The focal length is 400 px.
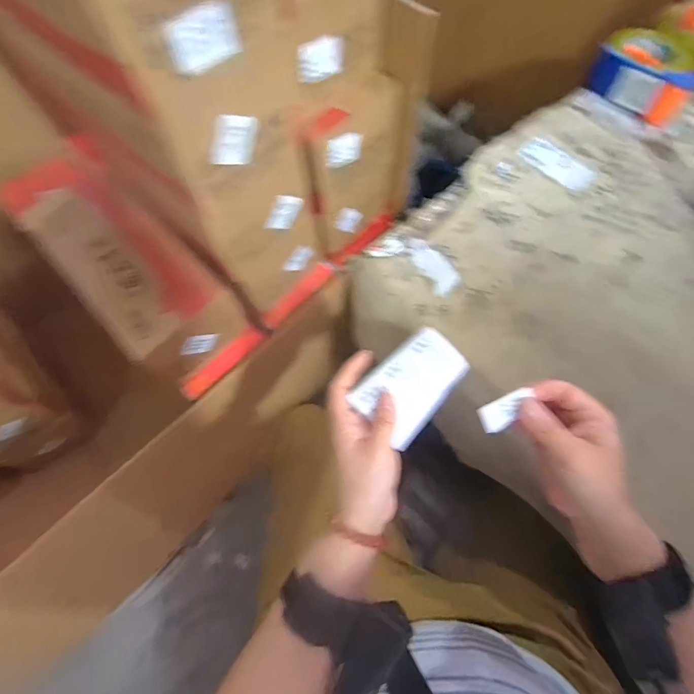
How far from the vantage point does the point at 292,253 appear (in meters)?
0.533

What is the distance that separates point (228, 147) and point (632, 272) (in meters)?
0.544

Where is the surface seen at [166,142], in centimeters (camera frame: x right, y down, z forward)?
(-13.1, -14.8, 28.8)

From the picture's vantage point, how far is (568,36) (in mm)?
947

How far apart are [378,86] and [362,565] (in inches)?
19.11

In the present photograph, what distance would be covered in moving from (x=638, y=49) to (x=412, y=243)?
0.554 metres

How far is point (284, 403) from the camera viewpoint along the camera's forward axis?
0.690 metres

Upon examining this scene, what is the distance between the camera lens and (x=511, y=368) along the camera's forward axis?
0.499 metres

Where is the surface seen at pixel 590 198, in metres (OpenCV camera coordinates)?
(0.355, -0.216, 0.577)

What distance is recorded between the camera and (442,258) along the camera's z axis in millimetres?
546

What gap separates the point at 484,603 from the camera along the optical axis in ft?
1.661

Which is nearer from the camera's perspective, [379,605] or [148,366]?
[379,605]

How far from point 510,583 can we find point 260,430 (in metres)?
0.450

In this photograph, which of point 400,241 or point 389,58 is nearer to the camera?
point 389,58

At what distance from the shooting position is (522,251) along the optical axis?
558 mm

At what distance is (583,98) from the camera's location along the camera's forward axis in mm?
679

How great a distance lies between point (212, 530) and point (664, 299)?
1065mm

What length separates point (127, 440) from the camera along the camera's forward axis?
91.0cm

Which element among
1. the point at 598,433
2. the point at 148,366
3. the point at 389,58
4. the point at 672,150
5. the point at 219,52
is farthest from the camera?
the point at 672,150

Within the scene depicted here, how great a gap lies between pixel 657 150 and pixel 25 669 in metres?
1.748

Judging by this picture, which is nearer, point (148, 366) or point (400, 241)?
point (148, 366)

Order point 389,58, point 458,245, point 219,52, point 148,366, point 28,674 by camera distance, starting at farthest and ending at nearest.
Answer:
1. point 28,674
2. point 458,245
3. point 148,366
4. point 389,58
5. point 219,52

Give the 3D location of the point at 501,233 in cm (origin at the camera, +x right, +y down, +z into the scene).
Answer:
(21.9, -16.1, 56.2)
